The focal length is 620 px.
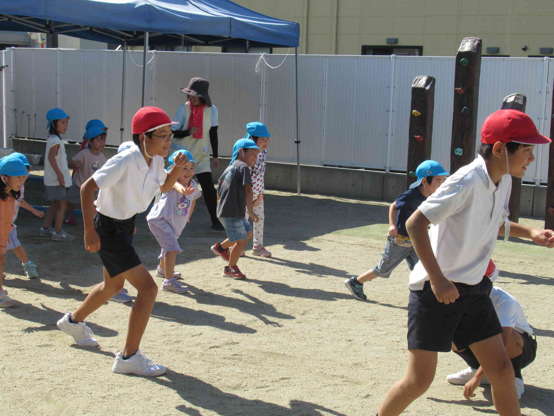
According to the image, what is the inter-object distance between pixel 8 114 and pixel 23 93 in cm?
100

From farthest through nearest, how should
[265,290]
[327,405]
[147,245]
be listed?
[147,245] > [265,290] > [327,405]

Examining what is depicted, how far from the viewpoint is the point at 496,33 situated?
1472 centimetres

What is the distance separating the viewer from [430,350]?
2.84 metres

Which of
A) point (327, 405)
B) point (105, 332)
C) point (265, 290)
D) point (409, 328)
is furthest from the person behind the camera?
point (265, 290)

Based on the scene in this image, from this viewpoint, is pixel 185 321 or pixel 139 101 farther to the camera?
pixel 139 101

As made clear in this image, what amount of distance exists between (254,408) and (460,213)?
160cm

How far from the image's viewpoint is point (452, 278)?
2828 mm

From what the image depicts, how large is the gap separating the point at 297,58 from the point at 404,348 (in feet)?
26.8

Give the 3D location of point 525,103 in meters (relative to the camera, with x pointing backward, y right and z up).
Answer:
(-8.18, 3.26, 1.36)

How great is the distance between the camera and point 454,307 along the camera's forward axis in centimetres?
284

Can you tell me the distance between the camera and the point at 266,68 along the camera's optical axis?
12.5 metres

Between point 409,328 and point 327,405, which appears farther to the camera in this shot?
point 327,405

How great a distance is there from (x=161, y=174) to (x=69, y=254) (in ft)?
10.9

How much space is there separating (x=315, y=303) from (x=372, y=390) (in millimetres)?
1826

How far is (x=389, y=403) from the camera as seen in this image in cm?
292

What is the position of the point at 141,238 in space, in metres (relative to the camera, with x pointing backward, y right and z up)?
(-7.88, -1.71, -0.38)

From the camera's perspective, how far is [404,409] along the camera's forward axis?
3.10m

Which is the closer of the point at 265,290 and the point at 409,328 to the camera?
the point at 409,328

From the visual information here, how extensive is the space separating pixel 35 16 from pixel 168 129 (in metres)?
4.57

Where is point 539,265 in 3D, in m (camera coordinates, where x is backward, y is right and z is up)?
(-7.19, 3.02, -0.66)

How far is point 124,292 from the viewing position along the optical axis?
5.43 m

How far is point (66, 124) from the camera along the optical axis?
749cm
